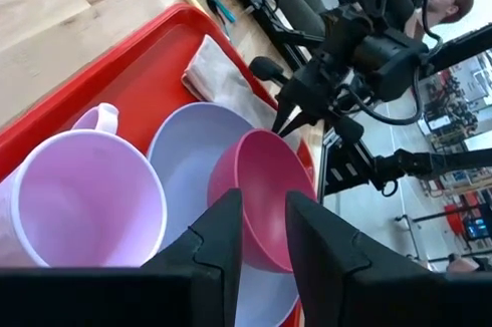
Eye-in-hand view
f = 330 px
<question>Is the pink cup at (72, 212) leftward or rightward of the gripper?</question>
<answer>left</answer>
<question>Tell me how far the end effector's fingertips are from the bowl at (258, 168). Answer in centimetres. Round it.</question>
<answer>28 cm</answer>
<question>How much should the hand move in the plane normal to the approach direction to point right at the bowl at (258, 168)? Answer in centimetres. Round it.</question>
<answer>right by 1 cm; down by 10 cm</answer>
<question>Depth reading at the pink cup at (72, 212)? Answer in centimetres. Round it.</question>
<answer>24 cm</answer>
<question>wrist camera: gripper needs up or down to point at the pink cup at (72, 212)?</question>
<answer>down</answer>
